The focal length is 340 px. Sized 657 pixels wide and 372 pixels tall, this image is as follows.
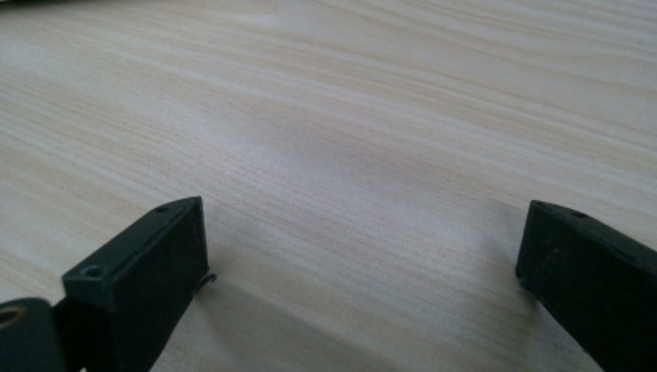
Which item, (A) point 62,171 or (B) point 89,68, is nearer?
(A) point 62,171

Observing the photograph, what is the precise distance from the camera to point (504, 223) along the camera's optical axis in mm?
104

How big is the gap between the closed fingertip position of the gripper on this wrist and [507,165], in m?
0.054

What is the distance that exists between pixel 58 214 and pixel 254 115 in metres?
0.071

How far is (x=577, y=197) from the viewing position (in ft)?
0.354

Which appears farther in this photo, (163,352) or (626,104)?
(626,104)

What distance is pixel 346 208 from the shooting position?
0.349 ft

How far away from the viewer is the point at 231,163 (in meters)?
0.114

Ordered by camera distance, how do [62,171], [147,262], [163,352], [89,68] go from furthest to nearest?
[89,68]
[62,171]
[163,352]
[147,262]

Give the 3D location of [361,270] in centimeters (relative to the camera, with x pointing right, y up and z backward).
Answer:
(1.0, -2.4, -9.7)

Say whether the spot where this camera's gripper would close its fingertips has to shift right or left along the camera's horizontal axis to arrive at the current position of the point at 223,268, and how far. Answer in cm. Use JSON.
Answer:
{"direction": "left", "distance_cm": 3.9}

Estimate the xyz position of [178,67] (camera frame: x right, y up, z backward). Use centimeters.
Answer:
(-6.0, 4.8, -13.5)

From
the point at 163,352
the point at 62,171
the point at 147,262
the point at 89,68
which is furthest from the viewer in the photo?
the point at 89,68

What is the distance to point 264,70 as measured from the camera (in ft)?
0.439

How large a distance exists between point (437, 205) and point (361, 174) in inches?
1.03

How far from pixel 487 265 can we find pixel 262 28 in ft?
0.418

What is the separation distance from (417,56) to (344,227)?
8.0 cm

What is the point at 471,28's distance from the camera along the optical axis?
5.71 inches

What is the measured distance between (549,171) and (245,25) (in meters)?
0.133

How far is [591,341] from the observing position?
66 millimetres

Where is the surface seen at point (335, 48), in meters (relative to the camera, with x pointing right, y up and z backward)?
(0.003, 0.057, -0.140)

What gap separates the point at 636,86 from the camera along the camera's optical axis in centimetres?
12.9

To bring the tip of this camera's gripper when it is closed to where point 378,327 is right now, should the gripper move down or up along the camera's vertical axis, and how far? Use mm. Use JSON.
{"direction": "down", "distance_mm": 30}

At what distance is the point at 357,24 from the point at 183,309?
13.0 centimetres

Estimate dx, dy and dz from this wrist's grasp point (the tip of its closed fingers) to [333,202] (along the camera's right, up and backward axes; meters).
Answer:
(-0.007, 0.003, 0.005)

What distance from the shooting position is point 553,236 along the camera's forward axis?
74 millimetres

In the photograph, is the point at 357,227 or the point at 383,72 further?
the point at 383,72
